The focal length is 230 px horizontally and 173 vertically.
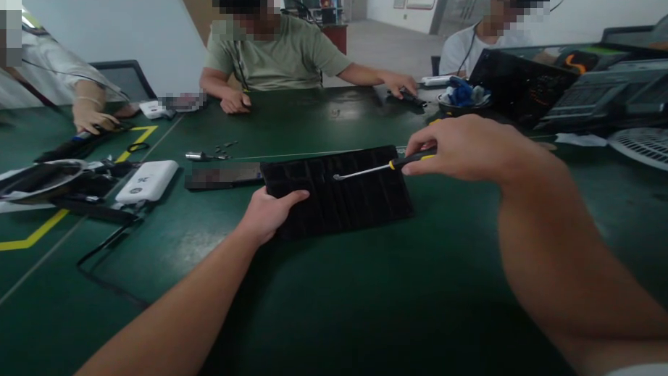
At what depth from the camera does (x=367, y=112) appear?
0.877m

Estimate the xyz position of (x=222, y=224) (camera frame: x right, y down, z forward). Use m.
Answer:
(-0.199, 0.085, 0.400)

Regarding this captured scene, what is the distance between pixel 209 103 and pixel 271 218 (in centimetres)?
83.9

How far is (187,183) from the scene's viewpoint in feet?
1.568

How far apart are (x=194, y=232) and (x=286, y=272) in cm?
18.9

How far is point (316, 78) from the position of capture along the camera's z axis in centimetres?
109.4

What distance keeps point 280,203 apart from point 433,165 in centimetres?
21.7

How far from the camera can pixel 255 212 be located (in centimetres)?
32.5

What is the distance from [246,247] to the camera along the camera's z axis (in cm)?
30.0

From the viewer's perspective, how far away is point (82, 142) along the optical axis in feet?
2.155

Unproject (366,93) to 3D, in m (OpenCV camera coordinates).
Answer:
(0.139, -0.528, 0.949)

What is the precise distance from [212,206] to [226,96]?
581 millimetres

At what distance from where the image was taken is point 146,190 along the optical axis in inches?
17.77

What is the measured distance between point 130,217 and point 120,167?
0.264m

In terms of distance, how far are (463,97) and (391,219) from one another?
0.626 m

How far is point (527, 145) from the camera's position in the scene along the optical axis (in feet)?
0.616

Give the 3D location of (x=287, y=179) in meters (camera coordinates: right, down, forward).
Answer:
(-0.075, -0.019, 0.362)

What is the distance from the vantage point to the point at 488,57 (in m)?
0.743
